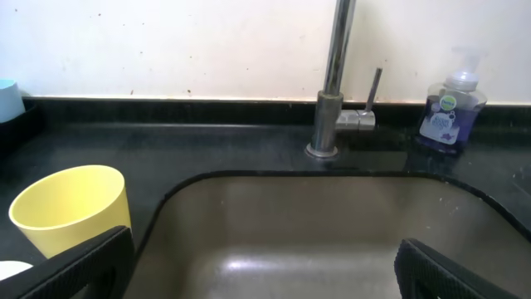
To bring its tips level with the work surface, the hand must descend 15.7 cm.
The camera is 23.6 cm above the work surface.
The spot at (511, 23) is 18.6 cm above the work surface.
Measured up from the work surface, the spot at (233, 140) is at 0.0 cm.
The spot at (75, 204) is 6.1 cm above the work surface.
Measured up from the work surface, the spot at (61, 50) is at 12.6 cm.
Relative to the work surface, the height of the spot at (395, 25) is 17.8 cm.
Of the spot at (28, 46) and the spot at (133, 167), the spot at (28, 46) is higher.
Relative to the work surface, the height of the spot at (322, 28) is 17.1 cm.
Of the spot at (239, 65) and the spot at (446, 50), the spot at (239, 65) is lower.
